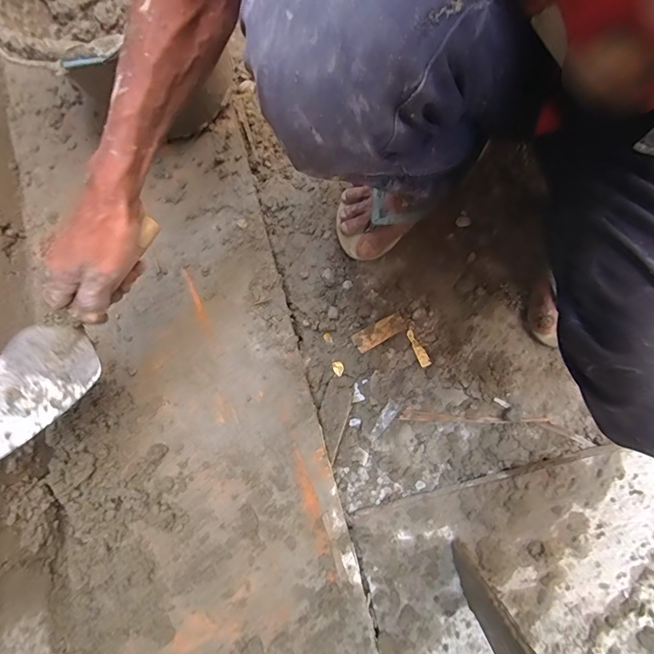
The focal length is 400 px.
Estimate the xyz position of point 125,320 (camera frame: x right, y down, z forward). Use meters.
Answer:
(-0.284, -0.010, 0.569)

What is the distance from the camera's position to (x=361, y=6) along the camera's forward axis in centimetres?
17.8

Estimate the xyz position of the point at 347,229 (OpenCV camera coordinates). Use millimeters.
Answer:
(31, -147, 612)

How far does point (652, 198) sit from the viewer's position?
0.851 feet

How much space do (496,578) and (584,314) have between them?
0.418m

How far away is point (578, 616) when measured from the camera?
49.4 cm

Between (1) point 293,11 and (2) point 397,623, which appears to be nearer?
(1) point 293,11

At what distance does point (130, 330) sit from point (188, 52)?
36.0 cm

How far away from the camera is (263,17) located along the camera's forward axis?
20.2 cm

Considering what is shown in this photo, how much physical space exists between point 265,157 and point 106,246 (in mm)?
378

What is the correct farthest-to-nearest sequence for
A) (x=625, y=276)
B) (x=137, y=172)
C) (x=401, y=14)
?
1. (x=137, y=172)
2. (x=625, y=276)
3. (x=401, y=14)

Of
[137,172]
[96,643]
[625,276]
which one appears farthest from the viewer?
[96,643]

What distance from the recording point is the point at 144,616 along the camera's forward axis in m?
0.492

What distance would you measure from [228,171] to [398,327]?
34.8cm

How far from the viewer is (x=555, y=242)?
604mm

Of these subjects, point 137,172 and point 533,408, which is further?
point 533,408

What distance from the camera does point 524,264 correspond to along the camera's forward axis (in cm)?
60.4

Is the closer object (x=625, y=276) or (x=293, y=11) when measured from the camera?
(x=293, y=11)

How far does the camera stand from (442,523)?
524 millimetres

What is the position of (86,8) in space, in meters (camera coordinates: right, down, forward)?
(-0.320, -0.423, 0.538)

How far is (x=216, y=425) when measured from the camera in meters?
0.540

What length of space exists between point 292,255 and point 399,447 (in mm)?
329

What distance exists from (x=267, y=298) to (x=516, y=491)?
1.363ft
